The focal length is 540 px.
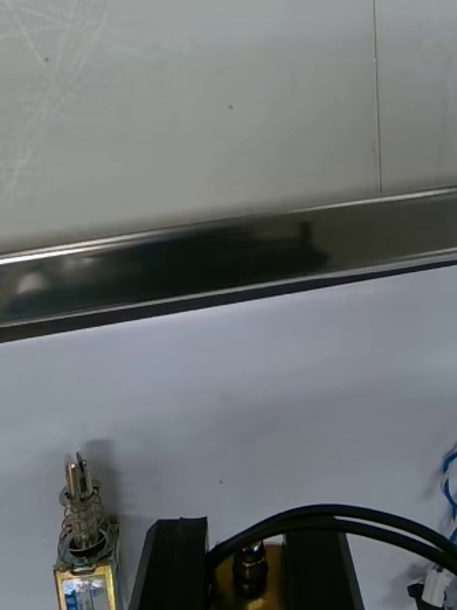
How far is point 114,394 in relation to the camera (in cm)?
12.7

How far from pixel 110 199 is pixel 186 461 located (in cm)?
6.7

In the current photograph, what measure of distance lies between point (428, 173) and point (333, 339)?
0.045m

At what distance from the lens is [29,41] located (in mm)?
102

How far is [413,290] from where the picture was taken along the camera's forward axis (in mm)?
127

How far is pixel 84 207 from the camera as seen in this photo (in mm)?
113

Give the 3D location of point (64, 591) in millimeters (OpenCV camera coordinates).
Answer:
(-37, 65, 126)

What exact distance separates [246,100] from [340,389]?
72mm

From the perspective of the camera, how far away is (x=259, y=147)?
113 mm

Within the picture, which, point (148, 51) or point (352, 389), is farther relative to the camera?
point (352, 389)

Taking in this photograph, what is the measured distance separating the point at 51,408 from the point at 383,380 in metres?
0.080

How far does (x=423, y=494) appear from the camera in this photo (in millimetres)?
148

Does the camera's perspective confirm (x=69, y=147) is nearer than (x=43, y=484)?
Yes

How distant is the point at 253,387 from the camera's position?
0.131m

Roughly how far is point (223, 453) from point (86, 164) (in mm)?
76

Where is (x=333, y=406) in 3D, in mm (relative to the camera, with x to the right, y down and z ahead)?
(26, 25, 135)

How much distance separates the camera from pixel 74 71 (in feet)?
0.343

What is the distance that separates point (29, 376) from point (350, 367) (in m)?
0.075

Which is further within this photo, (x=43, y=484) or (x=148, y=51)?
(x=43, y=484)

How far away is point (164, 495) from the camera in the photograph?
138 millimetres

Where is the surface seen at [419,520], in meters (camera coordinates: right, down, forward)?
(0.054, 0.060, 0.151)
